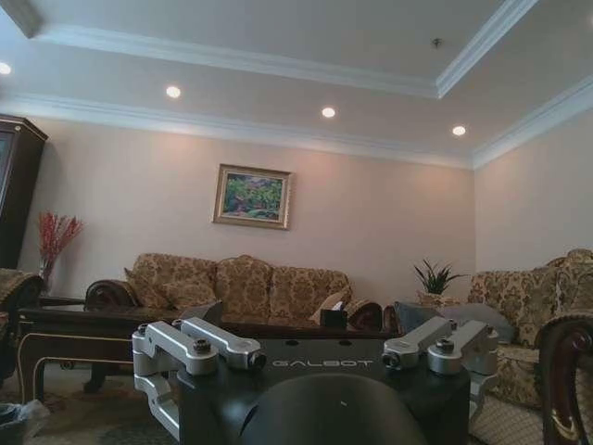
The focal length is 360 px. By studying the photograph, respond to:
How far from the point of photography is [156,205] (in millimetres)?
3836

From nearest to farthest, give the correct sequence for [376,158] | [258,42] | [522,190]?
[258,42], [522,190], [376,158]

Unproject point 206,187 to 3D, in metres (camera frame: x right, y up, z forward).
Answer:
(-0.930, 0.406, 3.945)

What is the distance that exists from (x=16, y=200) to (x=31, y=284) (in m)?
1.636

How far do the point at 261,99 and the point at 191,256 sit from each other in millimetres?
1758

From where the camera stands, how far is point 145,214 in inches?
149.73

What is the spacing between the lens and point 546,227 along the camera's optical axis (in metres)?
3.250

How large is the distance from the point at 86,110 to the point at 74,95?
18.8 cm

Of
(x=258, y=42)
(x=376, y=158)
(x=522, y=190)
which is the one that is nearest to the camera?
(x=258, y=42)

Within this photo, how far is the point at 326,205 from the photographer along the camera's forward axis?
13.399 ft

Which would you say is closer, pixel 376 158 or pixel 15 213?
pixel 15 213

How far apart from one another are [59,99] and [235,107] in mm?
1921

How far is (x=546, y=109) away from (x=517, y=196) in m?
0.844

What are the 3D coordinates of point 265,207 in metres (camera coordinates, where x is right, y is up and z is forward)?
(-0.288, 0.196, 3.980)

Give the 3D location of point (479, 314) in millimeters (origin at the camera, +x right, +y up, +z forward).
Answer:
(1188, -568, 2280)

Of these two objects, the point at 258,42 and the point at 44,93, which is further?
the point at 44,93

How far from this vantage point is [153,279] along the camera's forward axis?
335.2 centimetres

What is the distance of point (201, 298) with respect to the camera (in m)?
3.033

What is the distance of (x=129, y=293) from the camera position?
2.805 m

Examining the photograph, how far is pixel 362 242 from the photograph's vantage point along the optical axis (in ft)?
13.305

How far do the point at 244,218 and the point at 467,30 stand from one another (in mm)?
2610

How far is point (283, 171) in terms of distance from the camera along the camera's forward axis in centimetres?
406.2

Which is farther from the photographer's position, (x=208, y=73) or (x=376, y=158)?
(x=376, y=158)
